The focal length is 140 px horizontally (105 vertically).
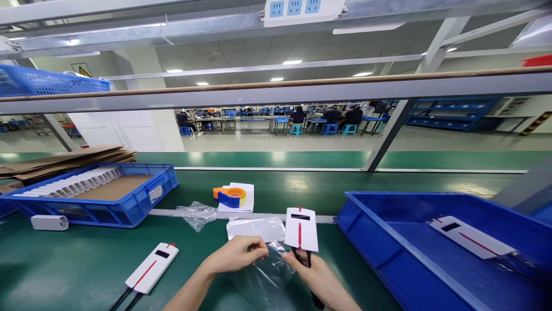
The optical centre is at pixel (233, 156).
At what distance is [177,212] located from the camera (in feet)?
1.796

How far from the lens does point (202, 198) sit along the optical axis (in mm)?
866

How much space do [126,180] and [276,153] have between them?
16.932 ft

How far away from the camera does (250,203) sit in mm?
600

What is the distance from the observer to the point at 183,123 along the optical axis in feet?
17.223

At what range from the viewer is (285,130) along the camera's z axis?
194.64 inches

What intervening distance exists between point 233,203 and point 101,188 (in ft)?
2.087

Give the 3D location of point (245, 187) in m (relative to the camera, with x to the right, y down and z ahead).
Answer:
(0.062, 0.211, 0.699)

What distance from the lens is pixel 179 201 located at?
0.806m

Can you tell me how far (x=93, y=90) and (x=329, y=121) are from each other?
18.759ft

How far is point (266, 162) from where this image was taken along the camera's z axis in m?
5.207

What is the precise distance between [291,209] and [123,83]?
2326 millimetres

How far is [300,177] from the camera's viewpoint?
947 mm

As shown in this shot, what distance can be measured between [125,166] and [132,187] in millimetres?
203

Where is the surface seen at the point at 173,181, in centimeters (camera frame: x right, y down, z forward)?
(-32.5, 18.3, 73.7)

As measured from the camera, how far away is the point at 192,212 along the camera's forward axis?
52.9 centimetres

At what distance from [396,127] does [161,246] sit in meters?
1.244

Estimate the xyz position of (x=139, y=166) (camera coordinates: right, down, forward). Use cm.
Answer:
(-52.3, 7.8, 75.8)
